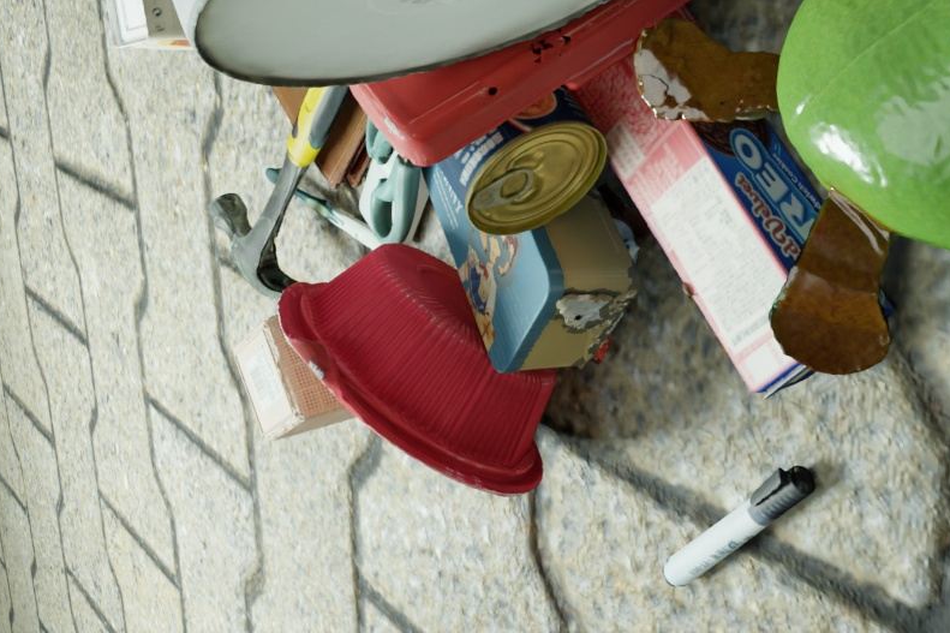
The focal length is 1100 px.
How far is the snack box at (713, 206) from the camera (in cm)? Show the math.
Edges: (621, 60), (810, 373)
Physical size across the line of sight ~ 17.6 cm
Size in the image = sqrt((810 - 621)**2 + (373 - 60)**2) = 366 px
Distance from the camera = focal length * physical size / size in the image = 1100 * 17.6 / 366 = 52.9 cm
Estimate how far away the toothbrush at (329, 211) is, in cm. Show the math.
Edges: (267, 169), (380, 245)
Physical size across the line of sight ~ 10.9 cm
Size in the image = sqrt((380 - 267)**2 + (245 - 169)**2) = 136 px
Distance from the camera = focal length * physical size / size in the image = 1100 * 10.9 / 136 = 88.2 cm
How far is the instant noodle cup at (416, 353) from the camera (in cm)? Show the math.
Edges: (337, 275), (539, 481)
Physical size across the line of sight ~ 17.4 cm
Size in the image = sqrt((539 - 337)**2 + (481 - 275)**2) = 289 px
Distance from the camera = focal length * physical size / size in the image = 1100 * 17.4 / 289 = 66.2 cm
